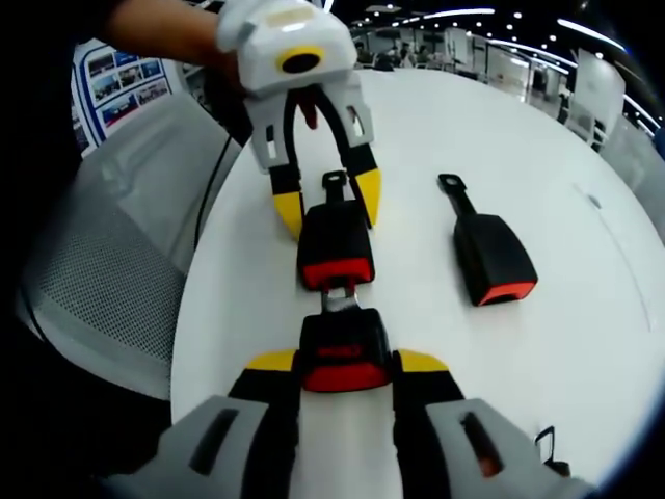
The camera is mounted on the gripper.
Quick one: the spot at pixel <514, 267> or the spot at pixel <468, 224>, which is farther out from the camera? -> The spot at pixel <468, 224>
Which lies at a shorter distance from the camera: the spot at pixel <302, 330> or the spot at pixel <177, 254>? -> The spot at pixel <302, 330>
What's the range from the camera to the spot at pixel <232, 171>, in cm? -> 30.5 centimeters
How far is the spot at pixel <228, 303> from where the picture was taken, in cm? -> 16.1 centimeters
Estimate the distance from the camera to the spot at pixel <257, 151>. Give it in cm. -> 14.8 centimeters
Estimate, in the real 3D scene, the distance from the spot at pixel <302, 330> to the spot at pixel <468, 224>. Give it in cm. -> 13.9 centimeters
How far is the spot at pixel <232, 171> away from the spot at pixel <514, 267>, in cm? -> 37.7 centimeters
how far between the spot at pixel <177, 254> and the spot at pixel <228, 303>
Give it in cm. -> 20.6 centimeters
